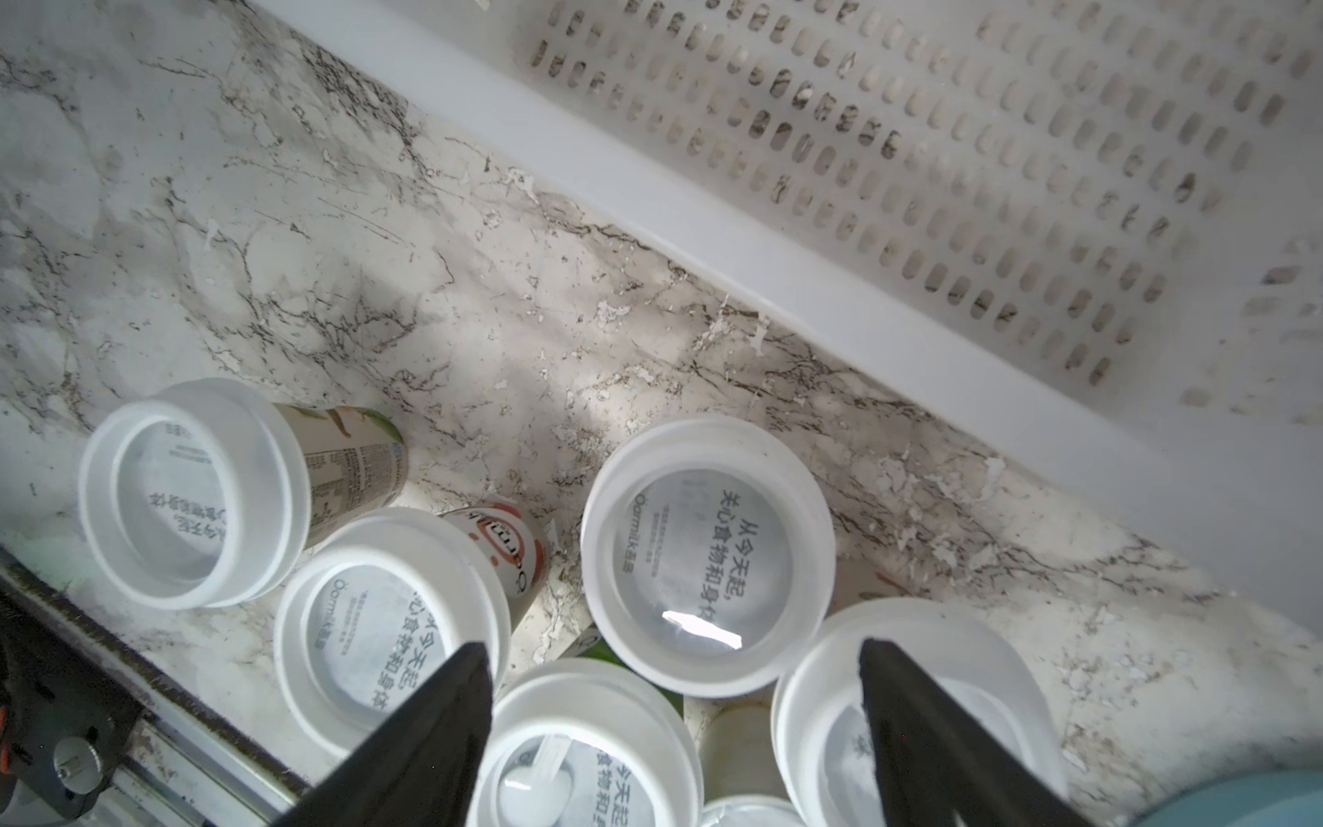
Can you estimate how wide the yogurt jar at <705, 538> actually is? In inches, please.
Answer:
Something like 2.6 inches.
